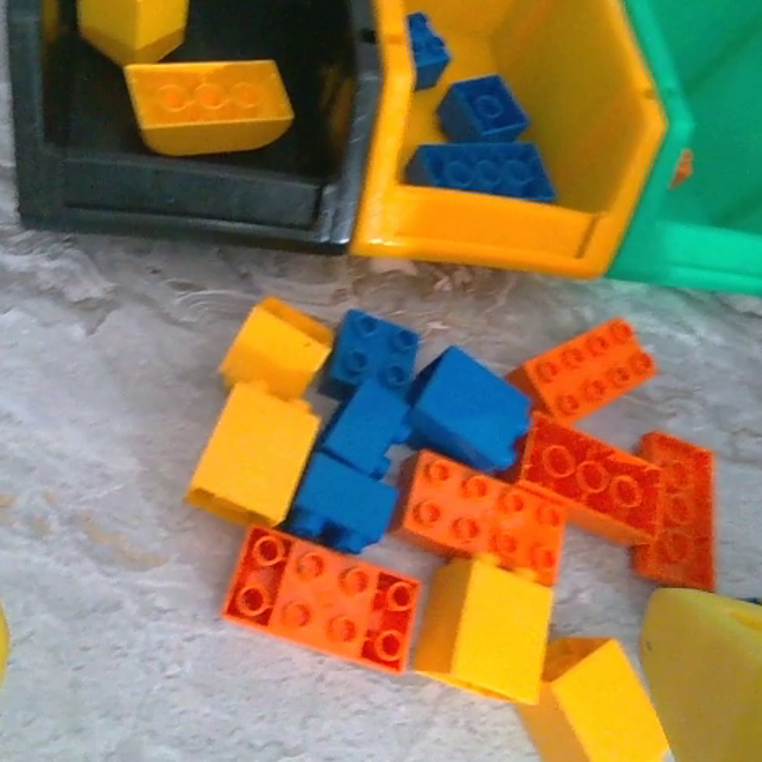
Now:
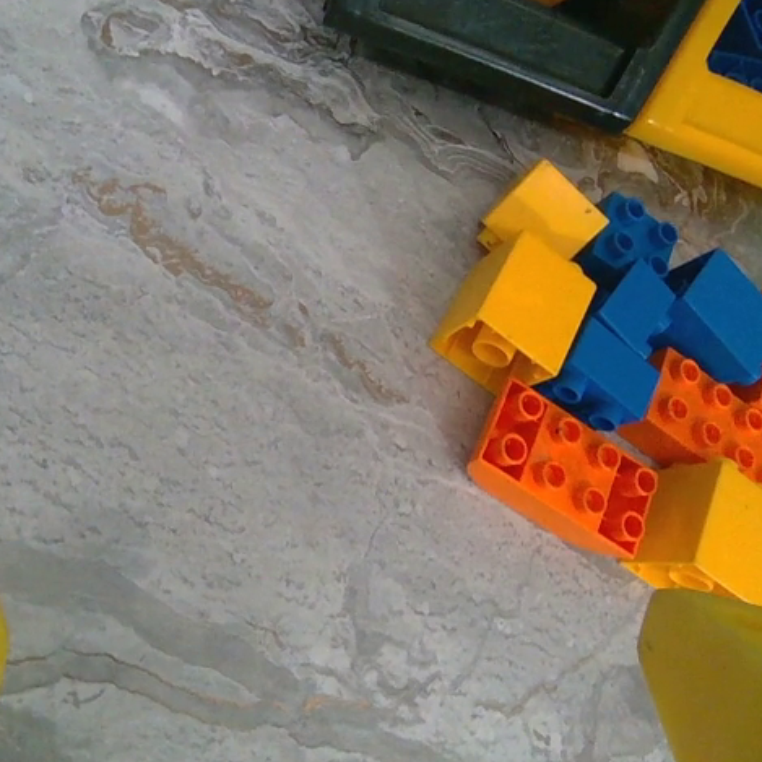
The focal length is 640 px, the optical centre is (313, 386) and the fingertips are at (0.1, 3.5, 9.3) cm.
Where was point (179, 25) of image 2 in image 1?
out of view
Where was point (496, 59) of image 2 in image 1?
[197, 220]
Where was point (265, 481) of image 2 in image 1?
[21, 679]
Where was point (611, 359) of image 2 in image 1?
[341, 489]
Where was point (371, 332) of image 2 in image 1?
[121, 501]
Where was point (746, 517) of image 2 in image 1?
[504, 612]
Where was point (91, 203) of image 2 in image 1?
out of view
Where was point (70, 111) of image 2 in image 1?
out of view
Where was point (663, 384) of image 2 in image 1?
[417, 489]
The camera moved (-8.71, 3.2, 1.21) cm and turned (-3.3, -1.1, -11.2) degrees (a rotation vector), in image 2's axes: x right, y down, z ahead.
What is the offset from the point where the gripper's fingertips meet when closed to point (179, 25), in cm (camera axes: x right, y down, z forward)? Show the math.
Same point in image 1: out of view, so can't triangulate
Depth by eye ≈ 21.7 cm
Right of the camera ≈ -4.6 cm
Down from the camera ≈ -12.4 cm
Offset = (right, down, depth) − fingertips = (-4.6, -12.4, 21.7) − (0.1, 3.5, 9.3) = (-4.7, -15.9, 12.4) cm
Would the fingertips close on that exact spot? no
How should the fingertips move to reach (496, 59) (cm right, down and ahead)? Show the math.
Same point in image 1: (197, 220)
Lens distortion: small
Without the rotation = (197, 220) rotated by (3.3, 1.1, 11.2) degrees = (246, 162)
Disparity in x = 246 − 496 = -250 px
Pixels from centre = 246 − 313 = -67 px
Depth = (focal length × move right − pixels from centre × move ahead) / disparity = (640 × (-8.71) − (-67) × 1.21) / (-250) = (-5574.4 − (-81.07)) / (-250) = -5493.33 / (-250) = 22.0 cm
Right of the camera ≈ 6.4 cm
Down from the camera ≈ -11.4 cm
Offset = (right, down, depth) − fingertips = (6.4, -11.4, 22.0) − (0.1, 3.5, 9.3) = (6.3, -14.9, 12.7) cm
Would the fingertips close on that exact spot? no
